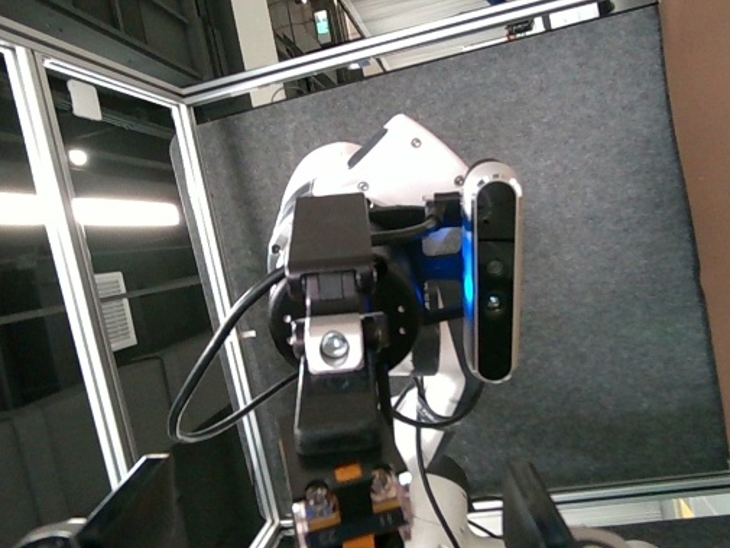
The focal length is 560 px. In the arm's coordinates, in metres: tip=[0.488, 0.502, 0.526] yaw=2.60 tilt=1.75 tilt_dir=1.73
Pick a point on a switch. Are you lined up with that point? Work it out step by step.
Switch: pixel (354, 534)
Going straight down, the gripper lands at: (343, 472)
Error right in the image ≈ 0.009 m
Error up in the image ≈ 0.015 m (measured parallel to the ground, though from here the point appears below the landing spot)
Image right, in the arm's axes = (cos(yaw), sin(yaw)) = (cos(2.60), sin(2.60)) = (-0.857, 0.516)
Image up, in the arm's axes = (-sin(yaw), cos(yaw)) = (-0.516, -0.857)
Move = error right × image right + error up × image up = 0.009 × (-0.857, 0.516) + 0.015 × (-0.516, -0.857) = (-0.015, -0.008) m
Goal = tip + move = (0.488, 0.502) + (-0.015, -0.008) = (0.473, 0.494) m
Distance to move = √((-0.015)² + (-0.008)²) = 0.017 m
Lined up (within 0.02 m)? 0.017 < 0.02, so yes
